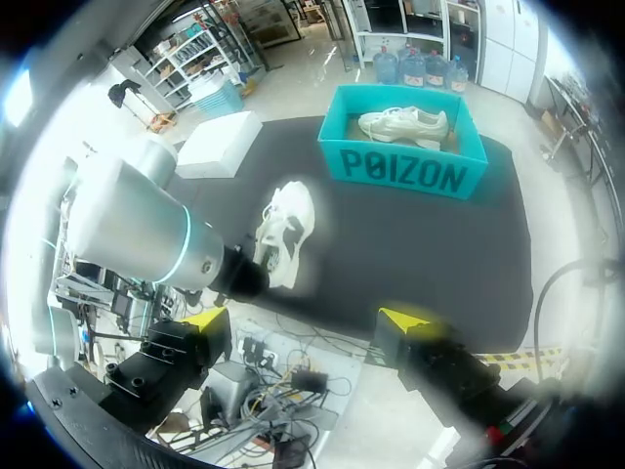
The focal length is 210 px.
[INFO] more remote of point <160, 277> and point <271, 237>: Point <271, 237>.
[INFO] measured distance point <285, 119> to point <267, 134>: 103 mm.
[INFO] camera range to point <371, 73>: 1928 mm.
